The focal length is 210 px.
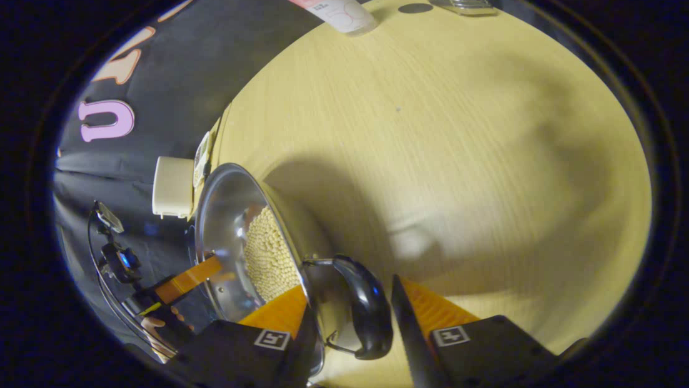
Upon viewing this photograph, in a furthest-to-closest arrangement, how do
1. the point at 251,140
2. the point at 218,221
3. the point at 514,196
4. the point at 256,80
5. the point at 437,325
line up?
the point at 256,80
the point at 251,140
the point at 218,221
the point at 514,196
the point at 437,325

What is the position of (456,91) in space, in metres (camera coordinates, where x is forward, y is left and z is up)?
(0.128, -0.092, 0.099)

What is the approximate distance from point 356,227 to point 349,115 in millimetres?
125

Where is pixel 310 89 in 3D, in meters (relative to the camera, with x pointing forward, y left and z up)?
(0.234, 0.047, 0.159)

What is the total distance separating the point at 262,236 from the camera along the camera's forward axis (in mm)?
242

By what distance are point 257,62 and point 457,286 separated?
56.6cm

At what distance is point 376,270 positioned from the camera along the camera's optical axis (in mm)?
158

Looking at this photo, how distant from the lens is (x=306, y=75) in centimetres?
24.7

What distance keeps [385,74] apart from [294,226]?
7.29 inches

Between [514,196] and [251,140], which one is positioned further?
[251,140]

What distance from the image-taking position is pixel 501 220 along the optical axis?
10.5cm

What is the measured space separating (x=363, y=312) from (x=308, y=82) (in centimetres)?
29.7

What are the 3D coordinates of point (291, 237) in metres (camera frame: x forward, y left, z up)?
(0.115, 0.032, -0.029)

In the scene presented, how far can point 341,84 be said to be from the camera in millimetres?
203

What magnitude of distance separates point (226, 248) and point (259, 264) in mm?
71

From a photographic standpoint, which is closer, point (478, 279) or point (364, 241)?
point (478, 279)

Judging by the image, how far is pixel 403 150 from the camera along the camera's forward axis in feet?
0.506

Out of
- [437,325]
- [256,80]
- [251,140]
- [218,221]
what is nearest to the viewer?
[437,325]

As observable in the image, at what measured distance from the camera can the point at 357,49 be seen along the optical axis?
0.645 feet

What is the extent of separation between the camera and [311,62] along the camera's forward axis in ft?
0.810

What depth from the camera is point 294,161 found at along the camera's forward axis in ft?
0.760

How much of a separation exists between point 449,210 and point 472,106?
0.096 metres

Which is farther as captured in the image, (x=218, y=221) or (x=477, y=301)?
(x=218, y=221)
